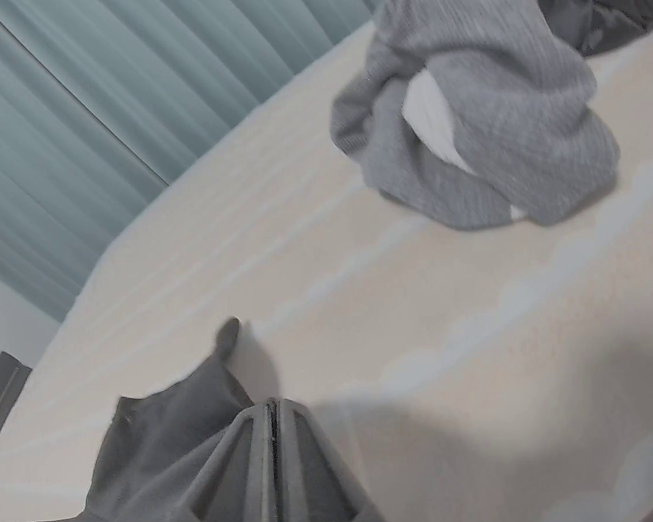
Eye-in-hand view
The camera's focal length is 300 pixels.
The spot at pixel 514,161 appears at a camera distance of 12 centimeters.
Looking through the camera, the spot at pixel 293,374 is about 16 centimeters away.
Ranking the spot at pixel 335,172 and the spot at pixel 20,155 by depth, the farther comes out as the spot at pixel 20,155.
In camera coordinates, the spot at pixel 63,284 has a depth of 163 centimeters.
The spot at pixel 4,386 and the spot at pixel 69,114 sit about 176 centimeters from each other.
